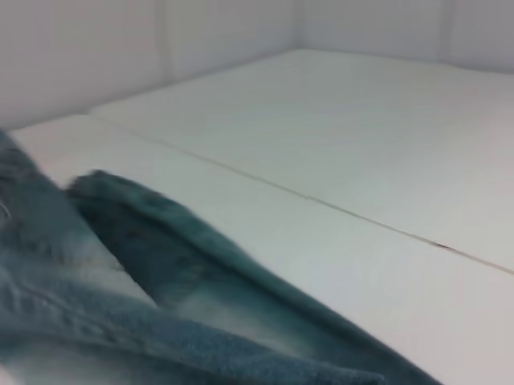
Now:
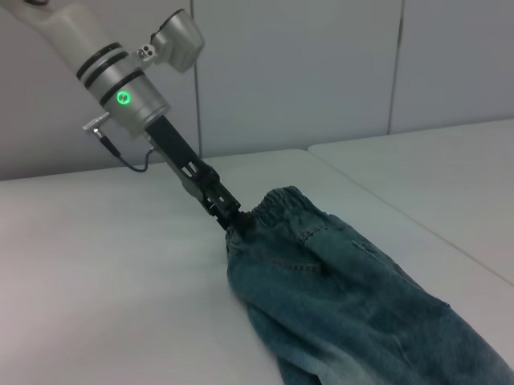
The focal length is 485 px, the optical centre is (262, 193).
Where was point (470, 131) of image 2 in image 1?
[241, 74]
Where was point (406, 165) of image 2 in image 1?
[186, 113]
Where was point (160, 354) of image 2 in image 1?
out of view
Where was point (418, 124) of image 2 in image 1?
[194, 75]
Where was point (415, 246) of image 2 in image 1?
[196, 179]
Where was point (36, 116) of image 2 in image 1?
out of view
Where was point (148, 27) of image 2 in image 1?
out of view
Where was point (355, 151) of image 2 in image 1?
[137, 110]
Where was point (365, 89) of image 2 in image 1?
[132, 46]
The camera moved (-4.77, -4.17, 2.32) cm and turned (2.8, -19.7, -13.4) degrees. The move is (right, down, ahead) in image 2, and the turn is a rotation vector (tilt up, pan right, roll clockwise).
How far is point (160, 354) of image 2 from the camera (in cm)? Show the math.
Match in image 1: out of view, so can't triangulate
Depth by eye ≈ 38.4 cm
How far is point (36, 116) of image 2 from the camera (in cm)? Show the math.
Match in image 1: out of view, so can't triangulate
Depth by eye ≈ 71.8 cm
